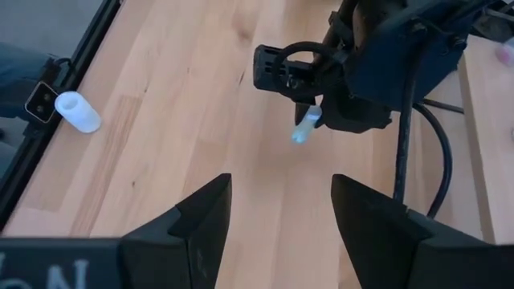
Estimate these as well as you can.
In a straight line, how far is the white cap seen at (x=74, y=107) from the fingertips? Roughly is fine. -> Around 32 cm.
